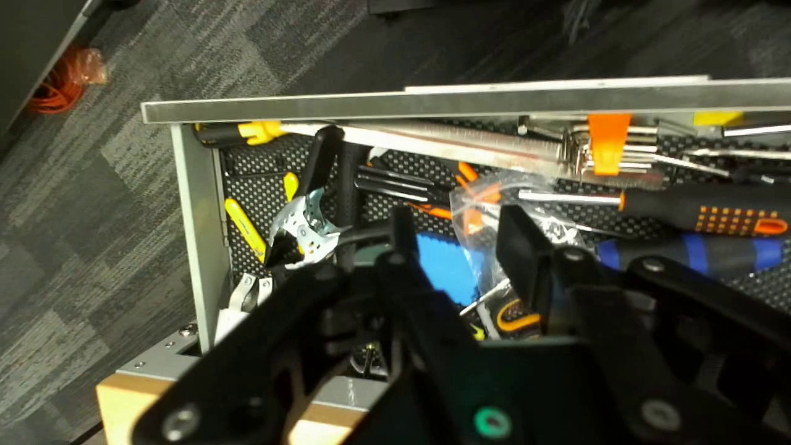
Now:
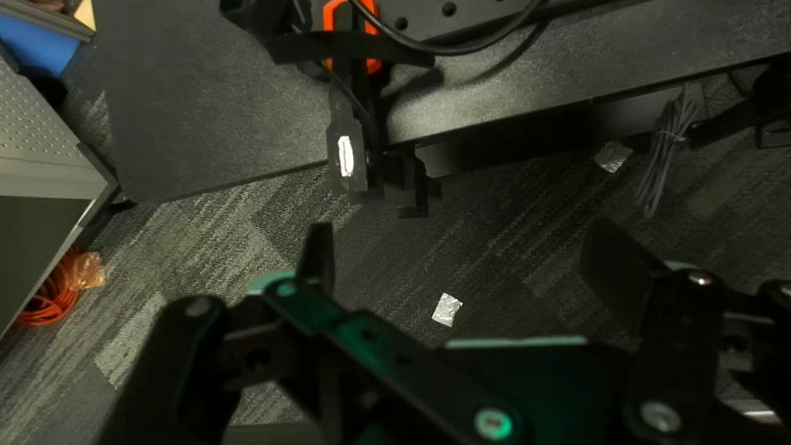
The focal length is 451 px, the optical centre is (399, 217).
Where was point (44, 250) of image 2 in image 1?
[51, 37]
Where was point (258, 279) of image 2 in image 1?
[249, 91]
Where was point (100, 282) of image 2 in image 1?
[102, 79]
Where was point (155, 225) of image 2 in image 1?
[153, 28]
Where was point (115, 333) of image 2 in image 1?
[119, 128]
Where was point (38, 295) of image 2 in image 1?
[46, 83]
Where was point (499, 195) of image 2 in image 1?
[472, 34]
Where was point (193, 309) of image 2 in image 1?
on the gripper
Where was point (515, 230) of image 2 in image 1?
[481, 69]
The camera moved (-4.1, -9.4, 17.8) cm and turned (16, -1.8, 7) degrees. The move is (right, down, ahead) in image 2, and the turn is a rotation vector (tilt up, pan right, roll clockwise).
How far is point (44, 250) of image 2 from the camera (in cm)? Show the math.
In image 1: (51, 37)
Lens distortion: small
Without the rotation = (51, 37) rotated by (-16, 1.8, -7) degrees = (81, 212)
Parallax in y = 212 − 250 = -38 px
Pixels from centre = 212 − 217 = -5 px
Depth = (focal length × move down − pixels from centre × move ahead) ÷ parallax = (451 × (-9.4) − (-5) × 17.8) ÷ (-38) = (-4239.4 − (-89)) ÷ (-38) = -4150.4 ÷ (-38) = 109.2 cm
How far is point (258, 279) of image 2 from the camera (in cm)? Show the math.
In image 1: (249, 91)
Lens distortion: small
Without the rotation = (249, 91) rotated by (-16, 1.8, -7) degrees = (263, 238)
Parallax in y = 238 − 279 = -41 px
Pixels from centre = 238 − 217 = 21 px
Depth = (focal length × move down − pixels from centre × move ahead) ÷ parallax = (451 × (-9.4) − 21 × 17.8) ÷ (-41) = (-4239.4 − 373.8) ÷ (-41) = -4613.2 ÷ (-41) = 112.5 cm
